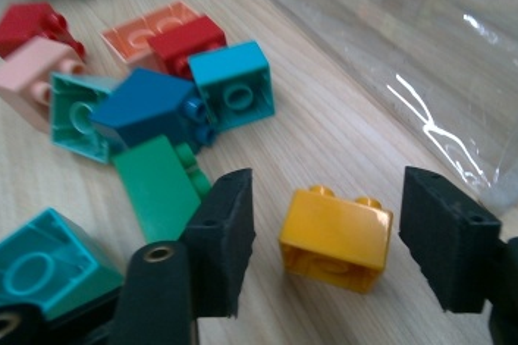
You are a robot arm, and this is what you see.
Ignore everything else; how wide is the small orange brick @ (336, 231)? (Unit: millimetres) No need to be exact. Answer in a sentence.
That'd be about 31 mm.
